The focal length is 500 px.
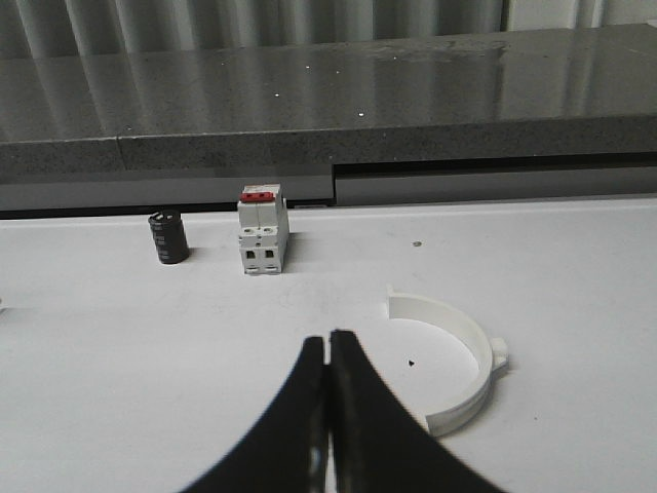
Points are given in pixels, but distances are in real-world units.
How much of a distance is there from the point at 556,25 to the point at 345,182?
70.1 centimetres

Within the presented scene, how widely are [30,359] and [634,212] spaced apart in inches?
22.79

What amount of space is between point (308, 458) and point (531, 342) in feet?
1.125

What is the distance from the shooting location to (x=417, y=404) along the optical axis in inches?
12.89

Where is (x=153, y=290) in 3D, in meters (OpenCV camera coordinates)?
(-0.156, 0.050, 0.462)

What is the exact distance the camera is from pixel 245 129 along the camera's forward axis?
538 millimetres

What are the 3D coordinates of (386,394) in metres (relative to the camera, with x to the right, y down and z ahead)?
(0.010, 0.027, 0.085)

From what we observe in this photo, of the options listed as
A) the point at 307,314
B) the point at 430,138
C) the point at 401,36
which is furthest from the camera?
the point at 401,36

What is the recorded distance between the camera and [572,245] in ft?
1.580

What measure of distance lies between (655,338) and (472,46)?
64.7 cm

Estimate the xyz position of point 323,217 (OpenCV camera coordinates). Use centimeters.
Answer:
(-0.2, -2.0, 56.6)

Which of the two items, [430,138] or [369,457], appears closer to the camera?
[369,457]

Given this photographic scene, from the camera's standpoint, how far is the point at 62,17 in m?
1.038

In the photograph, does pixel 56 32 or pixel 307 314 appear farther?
pixel 56 32

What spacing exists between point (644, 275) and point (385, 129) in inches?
10.52

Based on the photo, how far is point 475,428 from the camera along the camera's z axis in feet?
1.009

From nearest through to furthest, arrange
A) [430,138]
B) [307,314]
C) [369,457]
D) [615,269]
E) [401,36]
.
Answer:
[369,457], [307,314], [615,269], [430,138], [401,36]

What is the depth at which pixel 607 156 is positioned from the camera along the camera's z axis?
55.3 centimetres

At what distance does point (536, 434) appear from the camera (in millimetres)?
301

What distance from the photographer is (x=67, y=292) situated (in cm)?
47.1

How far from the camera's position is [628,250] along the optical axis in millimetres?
469

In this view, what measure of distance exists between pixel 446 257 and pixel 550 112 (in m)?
0.195
